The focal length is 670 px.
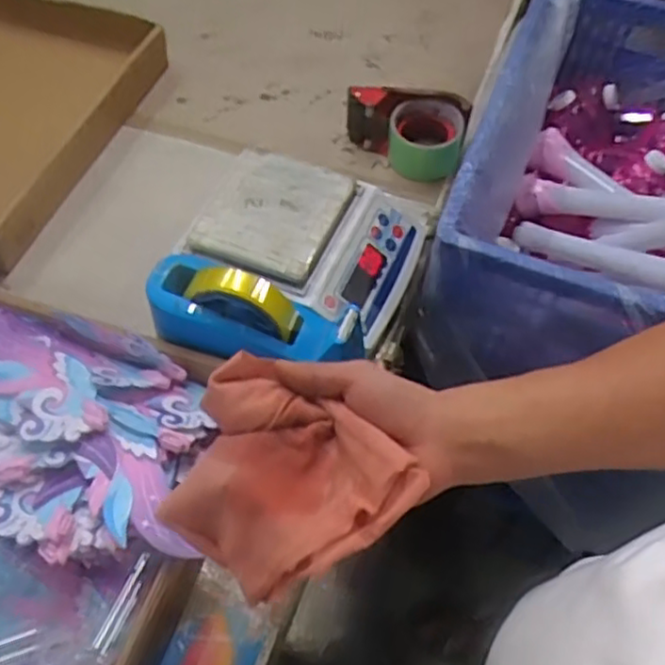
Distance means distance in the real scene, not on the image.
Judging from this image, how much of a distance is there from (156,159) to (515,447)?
594mm

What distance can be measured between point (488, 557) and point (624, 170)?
2.295 ft

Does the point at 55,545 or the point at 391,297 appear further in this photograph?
the point at 391,297

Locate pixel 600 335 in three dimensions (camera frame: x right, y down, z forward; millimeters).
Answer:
(266, 3, 669)

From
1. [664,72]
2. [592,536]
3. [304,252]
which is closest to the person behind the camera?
[304,252]

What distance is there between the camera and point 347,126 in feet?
2.81

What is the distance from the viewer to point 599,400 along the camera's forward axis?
1.265 feet

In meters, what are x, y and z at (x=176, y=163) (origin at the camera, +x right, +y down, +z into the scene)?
(-0.182, -0.198, 0.789)

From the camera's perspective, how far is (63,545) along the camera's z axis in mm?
498

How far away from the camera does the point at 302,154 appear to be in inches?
34.17

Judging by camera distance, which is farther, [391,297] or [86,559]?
[391,297]

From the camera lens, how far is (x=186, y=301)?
0.59 m

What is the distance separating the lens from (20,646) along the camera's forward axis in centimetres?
46.5

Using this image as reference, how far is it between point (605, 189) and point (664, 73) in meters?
0.26

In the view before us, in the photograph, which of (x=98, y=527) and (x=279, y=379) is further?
(x=98, y=527)

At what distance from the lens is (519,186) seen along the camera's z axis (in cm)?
89.2

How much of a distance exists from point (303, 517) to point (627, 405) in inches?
7.55

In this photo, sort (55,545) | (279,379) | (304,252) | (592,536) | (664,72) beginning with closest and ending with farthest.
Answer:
(279,379), (55,545), (304,252), (592,536), (664,72)

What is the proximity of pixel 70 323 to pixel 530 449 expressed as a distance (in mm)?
436

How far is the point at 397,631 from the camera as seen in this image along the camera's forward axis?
1184 mm

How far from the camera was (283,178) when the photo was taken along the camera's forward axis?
703 millimetres

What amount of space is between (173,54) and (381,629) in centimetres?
100.5

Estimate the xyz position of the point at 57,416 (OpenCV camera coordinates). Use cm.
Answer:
(-22.2, 6.8, 54.5)
